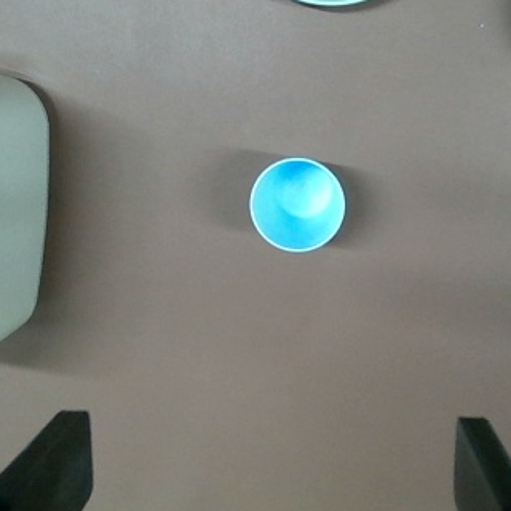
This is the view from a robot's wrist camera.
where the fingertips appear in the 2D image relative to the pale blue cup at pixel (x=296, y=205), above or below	below
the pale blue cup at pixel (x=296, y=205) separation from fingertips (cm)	42
